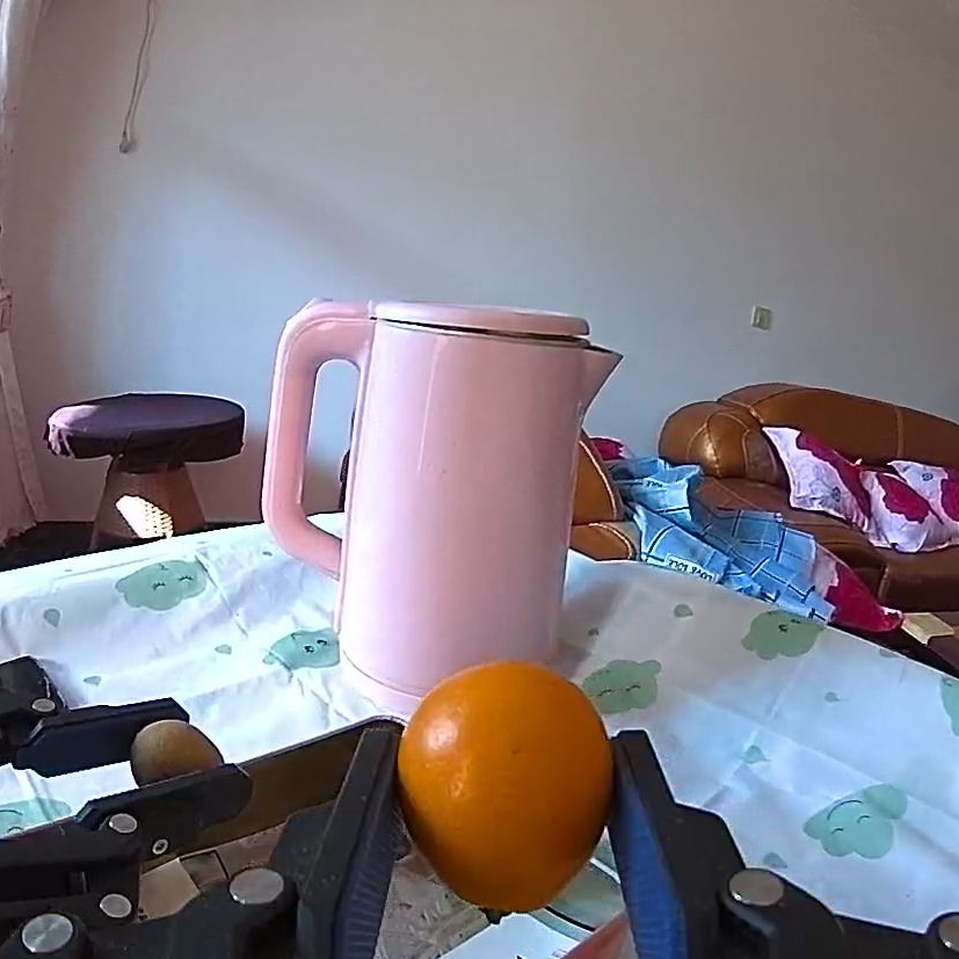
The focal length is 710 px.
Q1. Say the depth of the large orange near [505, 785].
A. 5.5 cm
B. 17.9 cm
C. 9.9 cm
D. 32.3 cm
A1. C

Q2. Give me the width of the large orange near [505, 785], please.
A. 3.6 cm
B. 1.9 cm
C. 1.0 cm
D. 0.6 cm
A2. A

